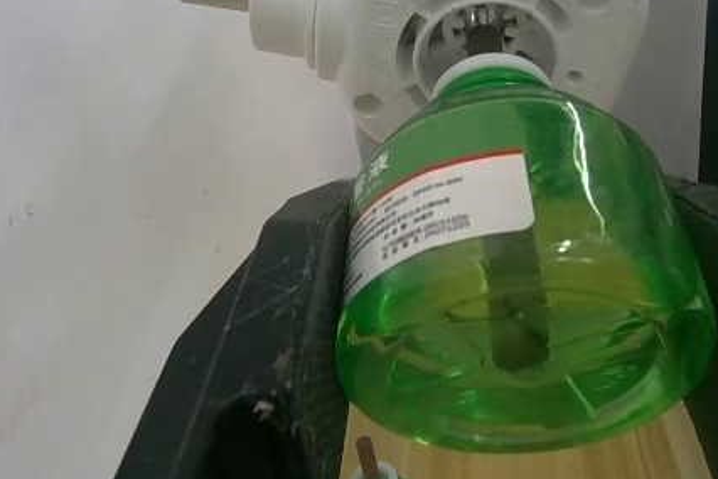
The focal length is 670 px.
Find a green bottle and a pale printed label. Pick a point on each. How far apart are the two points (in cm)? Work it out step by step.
Green bottle: at (528, 312), depth ≈ 7.3 cm
Pale printed label: at (476, 196), depth ≈ 7.3 cm
Difference in the image plane ≈ 1.4 cm
Depth difference = 7.3 − 7.3 = 0.0 cm
Distance = √(difference in the image plane² + depth difference²) = √(1.4² + 0.0²) = 1.4 cm
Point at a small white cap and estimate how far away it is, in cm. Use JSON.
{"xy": [494, 59], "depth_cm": 10.5}
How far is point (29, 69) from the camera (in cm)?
25.4
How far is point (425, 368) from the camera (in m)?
0.08
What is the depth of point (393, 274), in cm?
6.8
